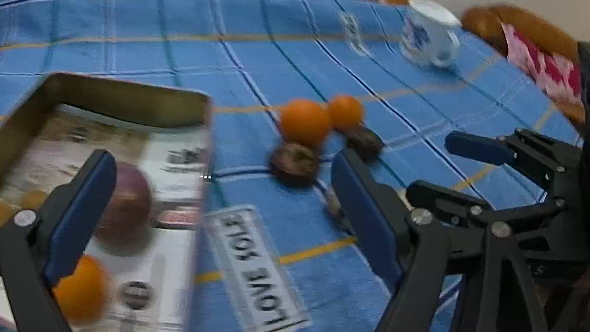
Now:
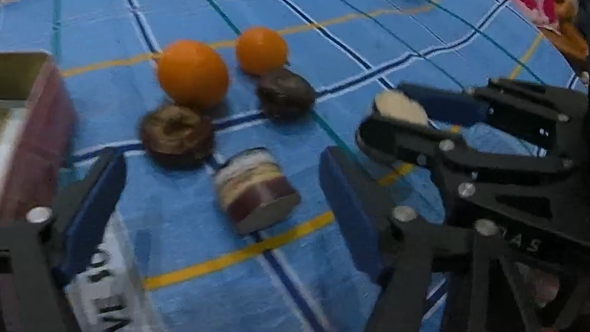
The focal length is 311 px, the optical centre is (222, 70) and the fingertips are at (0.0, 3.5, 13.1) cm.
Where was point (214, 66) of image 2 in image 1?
[321, 119]
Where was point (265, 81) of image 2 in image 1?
[351, 133]
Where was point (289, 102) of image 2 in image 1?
[369, 149]
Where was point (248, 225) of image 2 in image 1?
[344, 226]
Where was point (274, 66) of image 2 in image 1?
[354, 124]
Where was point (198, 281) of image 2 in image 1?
[316, 259]
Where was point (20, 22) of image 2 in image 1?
[133, 61]
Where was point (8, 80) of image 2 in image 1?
[149, 109]
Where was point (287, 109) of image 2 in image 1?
[366, 154]
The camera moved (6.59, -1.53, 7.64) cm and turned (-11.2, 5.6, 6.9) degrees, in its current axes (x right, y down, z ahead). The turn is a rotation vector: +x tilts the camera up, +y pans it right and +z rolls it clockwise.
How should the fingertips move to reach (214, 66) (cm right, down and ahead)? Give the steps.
Same point in image 1: (321, 119)
Lens distortion: too large to triangulate
Depth ≈ 18.2 cm
Right of the camera = (x − centre x) × depth / focal length = (214 − 222) × 18.2 / 311 = -0.5 cm
Down from the camera = (y − centre y) × depth / focal length = (66 − 70) × 18.2 / 311 = -0.2 cm
From the fingertips = (right, down, depth) − fingertips = (-0.5, -0.2, 18.2) − (0.0, 3.5, 13.1) = (-0.5, -3.7, 5.1) cm
Between the fingers? no
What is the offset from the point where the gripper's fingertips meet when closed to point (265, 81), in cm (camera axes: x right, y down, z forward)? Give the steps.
Same point in image 1: (351, 133)
Lens distortion: too large to triangulate
Depth ≈ 19.3 cm
Right of the camera = (x − centre x) × depth / focal length = (265 − 222) × 19.3 / 311 = 2.7 cm
Down from the camera = (y − centre y) × depth / focal length = (81 − 70) × 19.3 / 311 = 0.7 cm
From the fingertips = (right, down, depth) − fingertips = (2.7, 0.7, 19.3) − (0.0, 3.5, 13.1) = (2.7, -2.8, 6.2) cm
Between the fingers? no
